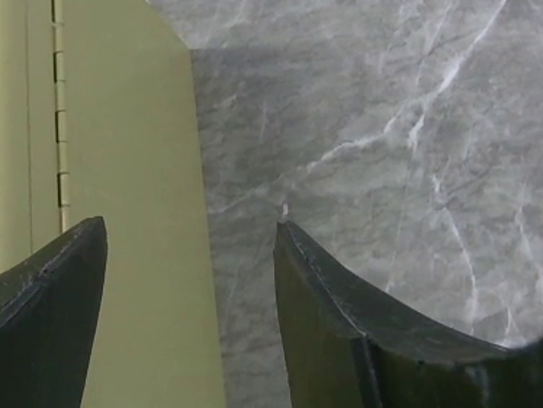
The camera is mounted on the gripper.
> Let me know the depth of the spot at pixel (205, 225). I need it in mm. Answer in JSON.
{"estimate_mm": 370}
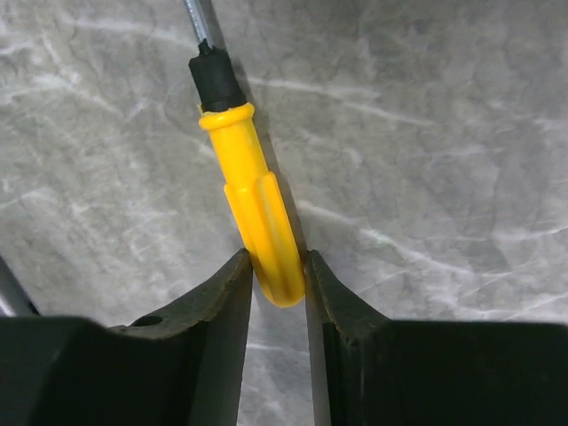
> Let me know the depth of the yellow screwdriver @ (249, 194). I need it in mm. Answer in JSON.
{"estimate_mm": 123}
